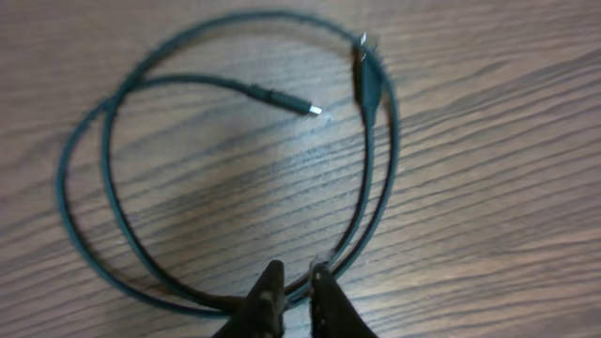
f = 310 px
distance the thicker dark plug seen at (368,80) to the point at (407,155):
5 cm
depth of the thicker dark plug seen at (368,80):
18 cm
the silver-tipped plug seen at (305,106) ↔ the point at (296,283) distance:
10 cm
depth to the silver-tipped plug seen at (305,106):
17 cm
